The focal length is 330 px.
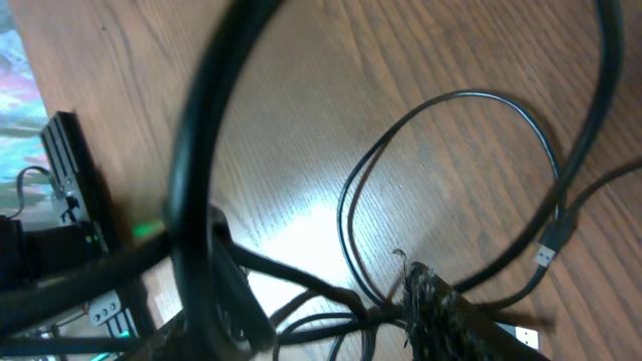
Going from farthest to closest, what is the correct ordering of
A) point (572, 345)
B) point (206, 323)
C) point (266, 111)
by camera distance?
point (266, 111) → point (572, 345) → point (206, 323)

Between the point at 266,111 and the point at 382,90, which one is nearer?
the point at 382,90

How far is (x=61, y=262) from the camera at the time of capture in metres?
0.379

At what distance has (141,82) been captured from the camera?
41.6 centimetres

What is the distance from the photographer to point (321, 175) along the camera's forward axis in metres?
0.304

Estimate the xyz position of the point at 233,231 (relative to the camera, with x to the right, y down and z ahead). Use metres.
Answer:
(-0.091, 0.056, 0.352)

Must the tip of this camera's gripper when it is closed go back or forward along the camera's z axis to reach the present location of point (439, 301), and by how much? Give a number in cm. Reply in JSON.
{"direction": "back", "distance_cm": 2.1}

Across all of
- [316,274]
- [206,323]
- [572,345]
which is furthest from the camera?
[316,274]

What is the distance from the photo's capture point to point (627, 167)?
0.685 feet

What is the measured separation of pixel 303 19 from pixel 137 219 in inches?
12.67

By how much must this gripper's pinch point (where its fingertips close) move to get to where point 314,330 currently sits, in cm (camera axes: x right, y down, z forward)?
(-0.3, 10.9, 21.4)

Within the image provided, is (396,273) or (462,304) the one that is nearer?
(462,304)

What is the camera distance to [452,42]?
9.99 inches

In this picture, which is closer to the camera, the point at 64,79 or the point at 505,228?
the point at 505,228

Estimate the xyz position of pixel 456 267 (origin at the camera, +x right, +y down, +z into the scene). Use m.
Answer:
(0.109, 0.069, 0.254)

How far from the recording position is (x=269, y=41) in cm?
32.9

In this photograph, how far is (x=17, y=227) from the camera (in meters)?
0.348

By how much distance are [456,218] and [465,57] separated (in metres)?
0.124

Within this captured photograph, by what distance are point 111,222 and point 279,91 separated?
1.011ft

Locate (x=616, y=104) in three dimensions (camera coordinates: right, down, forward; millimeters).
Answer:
(196, -49, 211)

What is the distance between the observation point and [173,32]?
15.37 inches

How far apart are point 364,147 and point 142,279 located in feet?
1.114

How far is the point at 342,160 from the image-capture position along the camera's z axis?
295mm

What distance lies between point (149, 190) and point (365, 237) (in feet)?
0.939

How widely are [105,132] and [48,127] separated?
0.368ft

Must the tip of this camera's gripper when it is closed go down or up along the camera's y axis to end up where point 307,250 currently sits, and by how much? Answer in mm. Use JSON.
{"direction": "down", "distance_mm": 33}

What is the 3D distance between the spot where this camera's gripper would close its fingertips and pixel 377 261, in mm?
197
